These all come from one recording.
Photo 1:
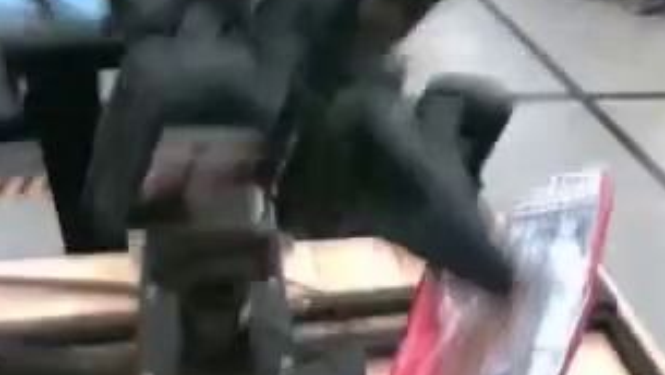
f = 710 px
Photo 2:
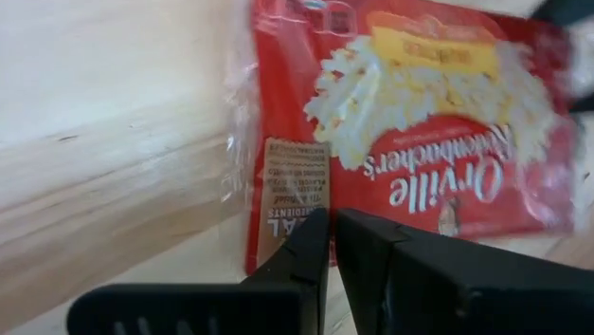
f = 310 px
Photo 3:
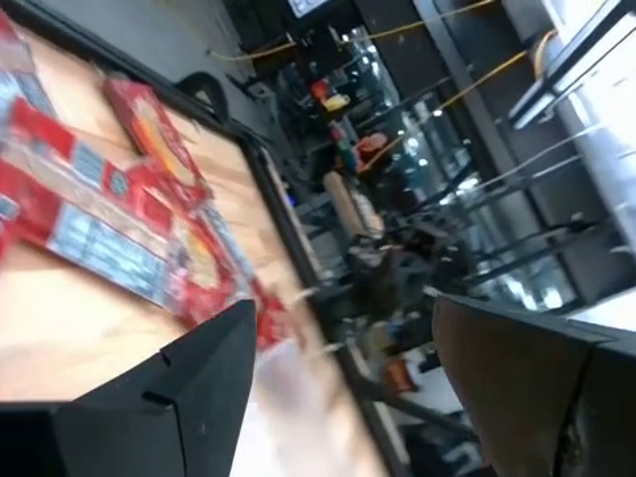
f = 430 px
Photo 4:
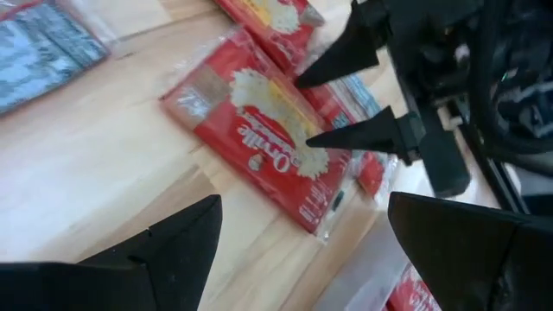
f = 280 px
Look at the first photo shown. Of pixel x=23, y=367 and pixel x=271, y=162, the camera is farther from pixel x=23, y=367.
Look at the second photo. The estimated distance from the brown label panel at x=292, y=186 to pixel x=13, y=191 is 81 millimetres.
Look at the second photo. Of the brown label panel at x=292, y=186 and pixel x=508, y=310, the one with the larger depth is the brown label panel at x=292, y=186.
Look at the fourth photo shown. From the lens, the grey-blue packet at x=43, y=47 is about 160 millimetres away.
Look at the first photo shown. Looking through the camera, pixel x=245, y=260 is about 575 millimetres away.
